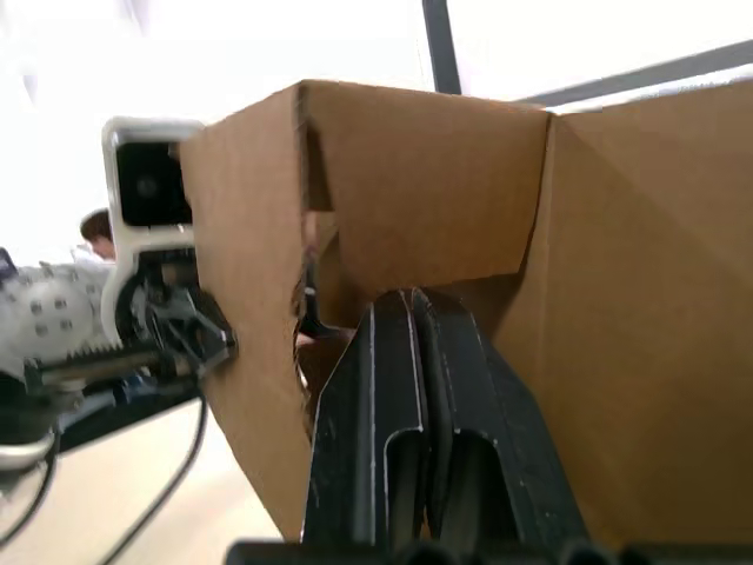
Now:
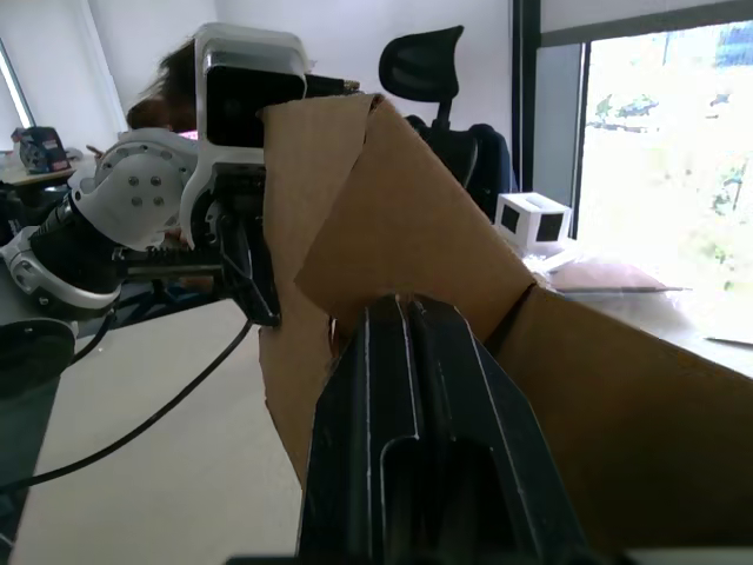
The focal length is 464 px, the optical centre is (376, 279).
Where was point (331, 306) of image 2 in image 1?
moved
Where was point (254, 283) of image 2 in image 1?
moved
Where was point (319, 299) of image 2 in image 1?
moved
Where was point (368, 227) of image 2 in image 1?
moved
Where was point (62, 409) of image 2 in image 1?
out of view
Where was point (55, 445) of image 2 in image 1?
out of view
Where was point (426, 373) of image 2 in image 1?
on the gripper
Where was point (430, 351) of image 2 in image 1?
on the gripper
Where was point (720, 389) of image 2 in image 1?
on the gripper
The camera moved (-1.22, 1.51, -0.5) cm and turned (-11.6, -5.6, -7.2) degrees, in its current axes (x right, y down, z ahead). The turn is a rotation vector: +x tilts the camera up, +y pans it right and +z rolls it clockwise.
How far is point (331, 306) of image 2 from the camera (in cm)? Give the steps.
In image 1: it moved, so can't triangulate
Estimated depth ≈ 9.8 cm
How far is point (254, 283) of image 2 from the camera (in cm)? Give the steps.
In image 1: it moved, so can't triangulate
Estimated depth ≈ 16.4 cm
